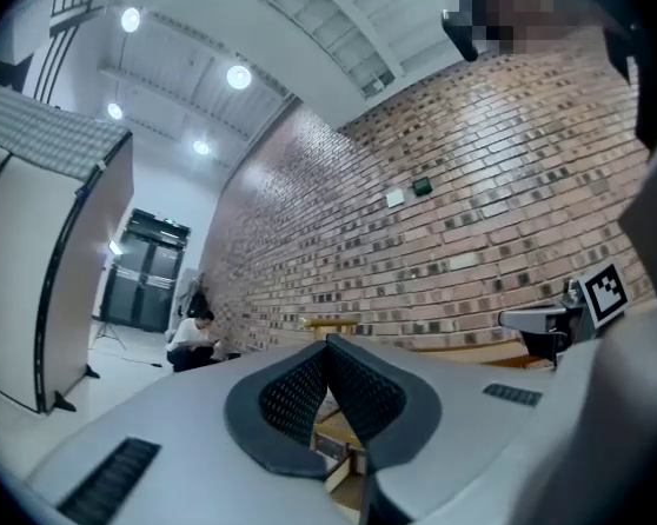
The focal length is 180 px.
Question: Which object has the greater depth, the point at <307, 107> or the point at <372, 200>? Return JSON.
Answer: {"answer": "point at <307, 107>"}

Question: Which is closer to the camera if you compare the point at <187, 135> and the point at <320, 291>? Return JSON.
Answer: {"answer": "point at <320, 291>"}

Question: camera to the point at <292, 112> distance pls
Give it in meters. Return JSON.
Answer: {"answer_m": 2.78}

